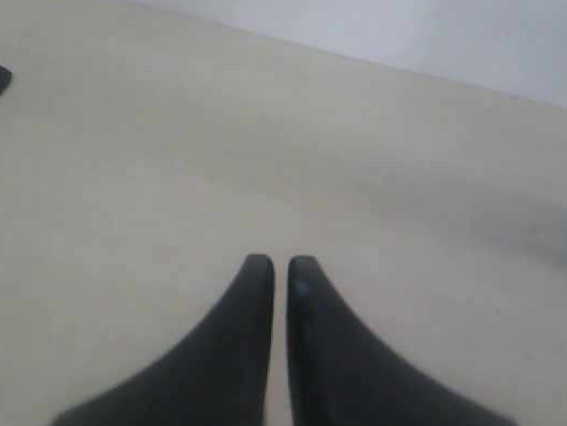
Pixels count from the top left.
### I need to know: is the surface at (184, 33) over 300 millimeters from the camera? Answer in JSON.
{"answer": true}

### Straight-line distance, the surface at (429, 51) to the surface at (546, 373)? (Unit: millimeters) Answer in JSON.
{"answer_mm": 442}

### Which is closer to where the photo was taken from, the surface at (429, 51) or the surface at (10, 199)? Answer in JSON.
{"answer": "surface at (10, 199)"}

### Please determine whether the surface at (546, 373) is closer to the camera than the surface at (368, 201). Answer in JSON.
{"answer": true}

### Depth estimate for the surface at (325, 167), please. (Unit: millimeters) Answer in JSON.
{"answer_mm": 473}

### What is the depth value of the surface at (111, 193)? (Unit: millimeters) Answer in JSON.
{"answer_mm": 397}

